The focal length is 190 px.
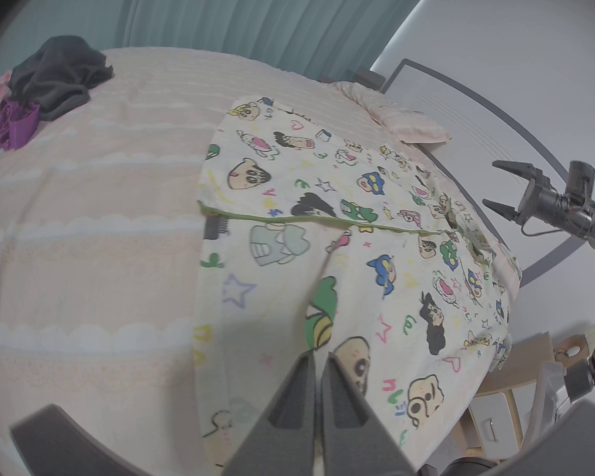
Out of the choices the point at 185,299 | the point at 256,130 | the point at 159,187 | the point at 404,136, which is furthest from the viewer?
the point at 404,136

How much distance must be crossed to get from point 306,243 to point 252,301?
65 mm

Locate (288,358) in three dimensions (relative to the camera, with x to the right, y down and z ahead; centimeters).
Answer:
(-0.6, 6.7, 9.5)

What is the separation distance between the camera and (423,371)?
110 mm

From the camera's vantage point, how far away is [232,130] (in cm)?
22.5

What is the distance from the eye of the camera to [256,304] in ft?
0.366

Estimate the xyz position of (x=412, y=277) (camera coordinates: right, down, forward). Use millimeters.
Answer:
(124, 41, 181)

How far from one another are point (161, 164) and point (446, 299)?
337 millimetres

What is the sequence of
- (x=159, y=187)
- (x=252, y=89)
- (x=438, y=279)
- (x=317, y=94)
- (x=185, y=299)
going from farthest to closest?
(x=317, y=94)
(x=252, y=89)
(x=438, y=279)
(x=159, y=187)
(x=185, y=299)

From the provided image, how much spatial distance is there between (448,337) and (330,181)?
227 mm

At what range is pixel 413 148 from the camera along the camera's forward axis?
2.469ft

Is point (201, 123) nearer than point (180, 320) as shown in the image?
No

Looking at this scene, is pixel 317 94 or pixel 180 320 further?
pixel 317 94

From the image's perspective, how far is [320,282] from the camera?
5.12 inches

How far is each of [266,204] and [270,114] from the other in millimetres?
203

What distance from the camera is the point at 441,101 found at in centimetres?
75.8

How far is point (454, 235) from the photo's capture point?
0.283 meters

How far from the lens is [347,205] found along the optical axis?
0.719ft

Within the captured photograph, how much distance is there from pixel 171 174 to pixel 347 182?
0.672 ft

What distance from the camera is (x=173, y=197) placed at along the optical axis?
0.137 meters

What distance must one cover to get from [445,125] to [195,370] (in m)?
1.268

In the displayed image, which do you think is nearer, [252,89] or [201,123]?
[201,123]

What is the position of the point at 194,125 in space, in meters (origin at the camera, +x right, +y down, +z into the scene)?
(-0.130, -0.141, 0.209)
